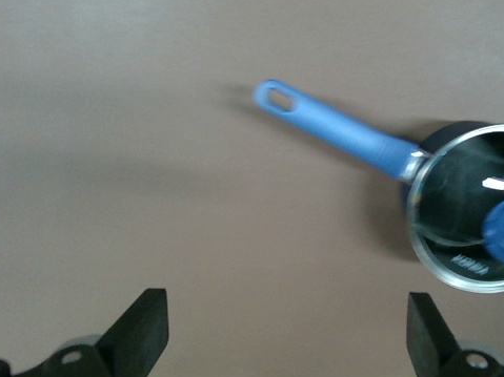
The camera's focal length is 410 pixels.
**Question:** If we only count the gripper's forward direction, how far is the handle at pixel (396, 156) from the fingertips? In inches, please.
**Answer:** 8.8 inches

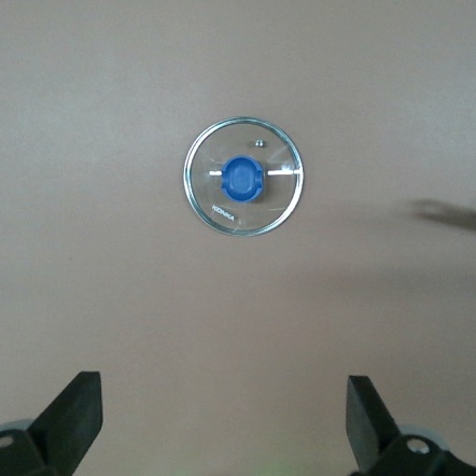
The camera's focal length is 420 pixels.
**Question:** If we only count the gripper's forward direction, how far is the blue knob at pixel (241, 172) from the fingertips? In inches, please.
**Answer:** 15.9 inches

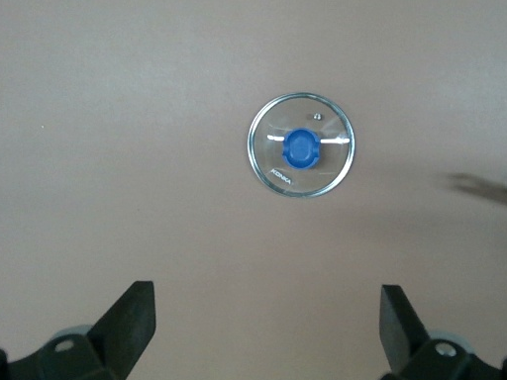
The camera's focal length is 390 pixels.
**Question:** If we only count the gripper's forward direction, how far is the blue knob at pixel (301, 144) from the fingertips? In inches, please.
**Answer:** 16.3 inches

